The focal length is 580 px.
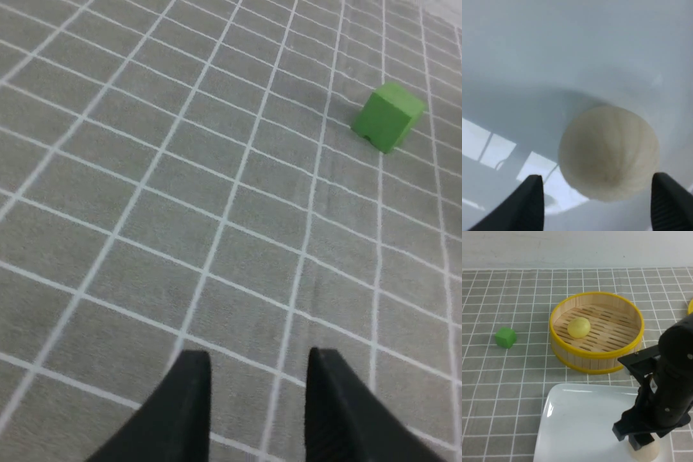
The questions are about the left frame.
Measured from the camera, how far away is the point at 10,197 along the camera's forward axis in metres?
0.248

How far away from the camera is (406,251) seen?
339mm

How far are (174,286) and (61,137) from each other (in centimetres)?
9.9

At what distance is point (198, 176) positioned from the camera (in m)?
0.309

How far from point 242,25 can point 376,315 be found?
0.274 metres

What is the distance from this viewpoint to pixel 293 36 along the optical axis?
48.7 cm

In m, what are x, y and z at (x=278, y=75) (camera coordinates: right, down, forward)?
(0.035, -0.114, 0.425)

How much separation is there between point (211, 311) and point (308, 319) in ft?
0.162

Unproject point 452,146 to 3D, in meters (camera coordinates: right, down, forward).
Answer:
(0.176, -0.068, 0.460)

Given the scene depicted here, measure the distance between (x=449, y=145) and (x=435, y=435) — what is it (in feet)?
0.892

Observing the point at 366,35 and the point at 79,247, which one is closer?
the point at 79,247

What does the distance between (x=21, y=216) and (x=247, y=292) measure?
0.339 ft

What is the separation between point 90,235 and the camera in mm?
251

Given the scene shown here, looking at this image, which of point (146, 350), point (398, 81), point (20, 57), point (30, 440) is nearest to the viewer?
point (30, 440)

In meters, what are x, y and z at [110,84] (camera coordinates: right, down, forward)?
(-0.069, -0.084, 0.336)

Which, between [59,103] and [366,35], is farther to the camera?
[366,35]

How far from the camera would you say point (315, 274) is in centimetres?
29.3

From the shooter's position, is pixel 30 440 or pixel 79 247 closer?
pixel 30 440

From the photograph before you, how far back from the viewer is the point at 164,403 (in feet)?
0.297

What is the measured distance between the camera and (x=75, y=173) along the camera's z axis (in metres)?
0.274

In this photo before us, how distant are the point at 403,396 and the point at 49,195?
18.3cm

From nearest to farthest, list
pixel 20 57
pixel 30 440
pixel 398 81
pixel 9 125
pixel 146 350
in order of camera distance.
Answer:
1. pixel 30 440
2. pixel 146 350
3. pixel 9 125
4. pixel 20 57
5. pixel 398 81

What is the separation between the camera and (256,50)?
1.446ft
